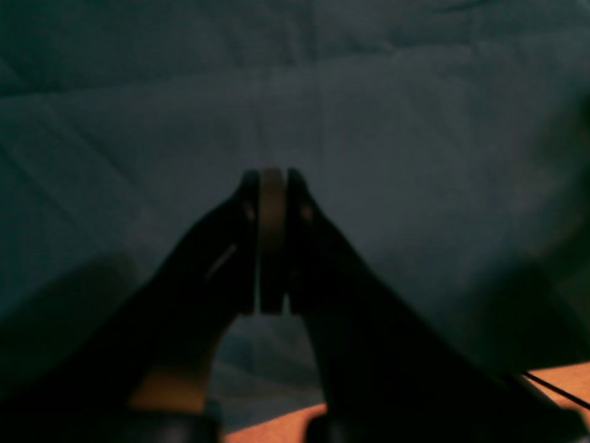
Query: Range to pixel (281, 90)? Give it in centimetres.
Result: Roughly 16.0 centimetres from the viewpoint.
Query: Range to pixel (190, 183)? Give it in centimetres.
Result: Roughly 16.4 centimetres.
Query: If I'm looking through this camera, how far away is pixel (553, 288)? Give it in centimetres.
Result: Maybe 17.2 centimetres.
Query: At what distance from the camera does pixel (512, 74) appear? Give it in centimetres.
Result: 16.0 centimetres, roughly.
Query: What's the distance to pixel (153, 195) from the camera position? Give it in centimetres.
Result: It's about 16.5 centimetres away.
